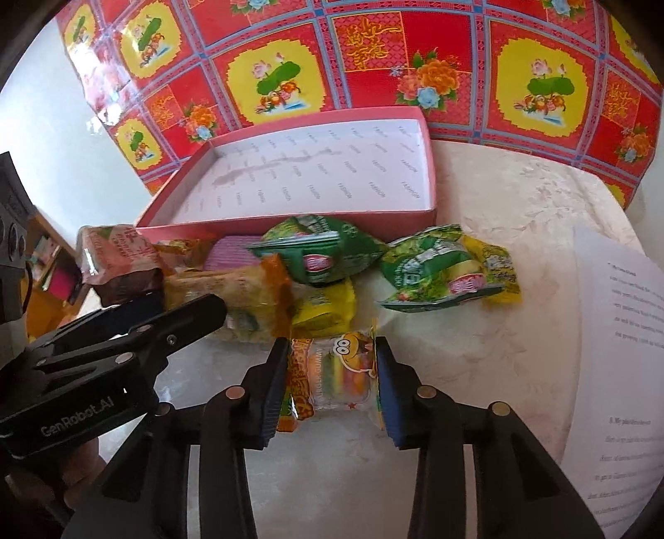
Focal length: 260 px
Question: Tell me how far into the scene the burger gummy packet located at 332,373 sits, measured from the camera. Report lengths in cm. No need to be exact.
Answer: 10 centimetres

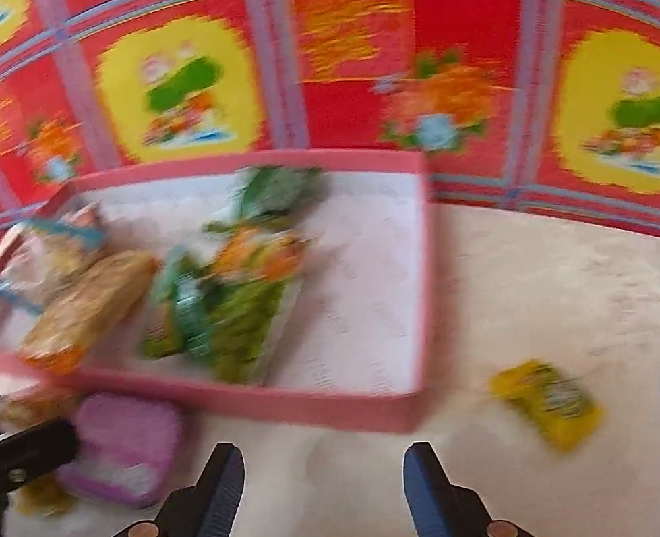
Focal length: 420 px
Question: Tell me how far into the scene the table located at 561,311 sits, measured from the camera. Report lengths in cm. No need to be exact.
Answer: 19 centimetres

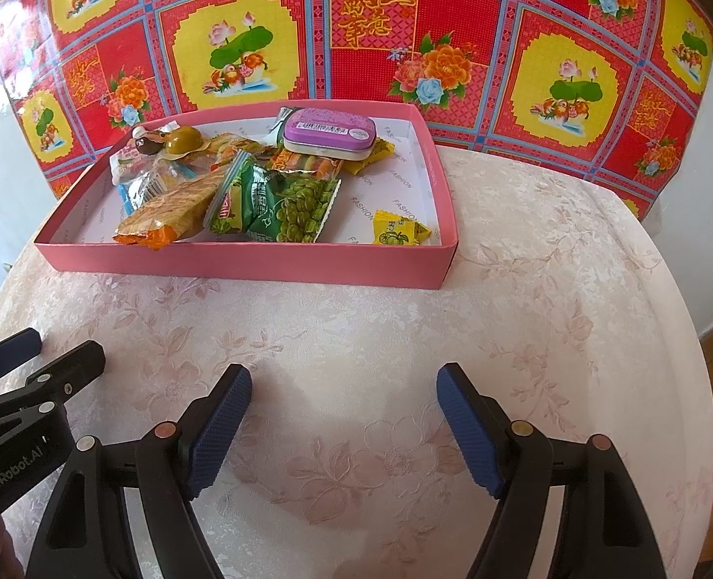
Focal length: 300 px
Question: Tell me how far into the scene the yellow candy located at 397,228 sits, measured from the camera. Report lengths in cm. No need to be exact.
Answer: 14 centimetres

